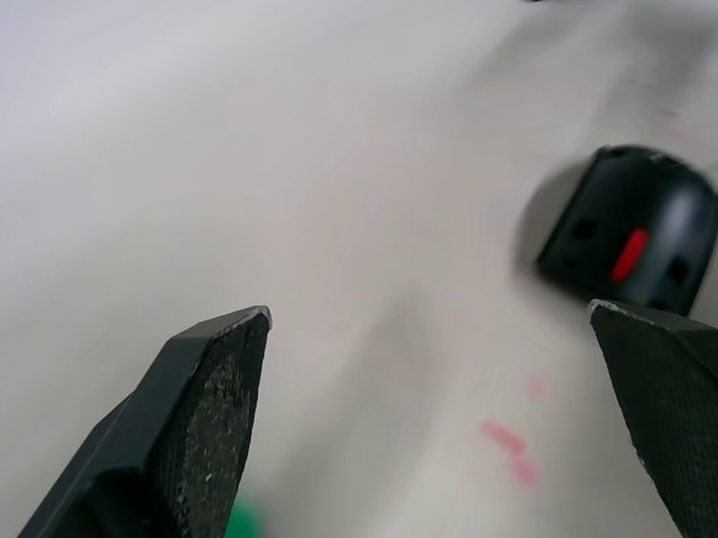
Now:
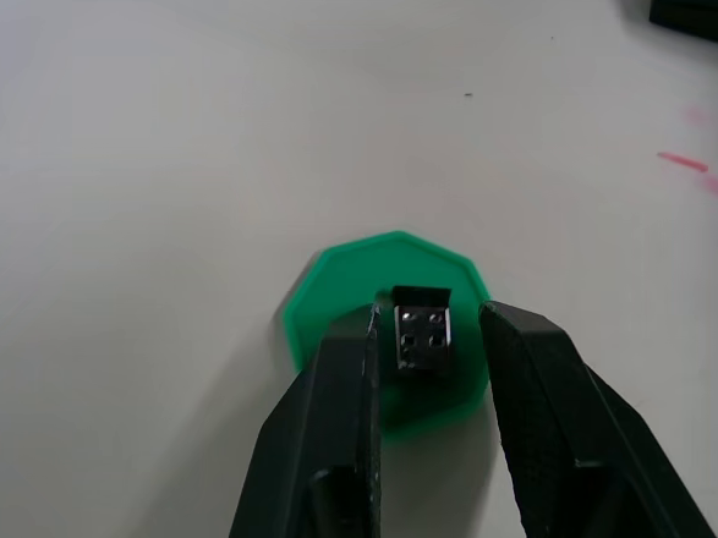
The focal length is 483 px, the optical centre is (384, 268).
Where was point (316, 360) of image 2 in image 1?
on the gripper
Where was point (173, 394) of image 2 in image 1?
out of view
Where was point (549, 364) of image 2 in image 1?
on the gripper
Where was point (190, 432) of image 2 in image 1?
out of view
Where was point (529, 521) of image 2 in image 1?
on the gripper
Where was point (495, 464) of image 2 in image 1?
out of view
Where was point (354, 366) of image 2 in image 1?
on the gripper
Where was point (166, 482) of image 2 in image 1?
out of view
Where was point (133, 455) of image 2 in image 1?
out of view
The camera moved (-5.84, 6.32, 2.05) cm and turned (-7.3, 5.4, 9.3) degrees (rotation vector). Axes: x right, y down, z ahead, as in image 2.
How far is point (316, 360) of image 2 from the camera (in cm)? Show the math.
Match in image 1: it moves with the camera, so can't triangulate
Depth by eye ≈ 7.2 cm
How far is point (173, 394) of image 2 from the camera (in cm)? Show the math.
Match in image 1: out of view, so can't triangulate
Depth by eye ≈ 10.7 cm
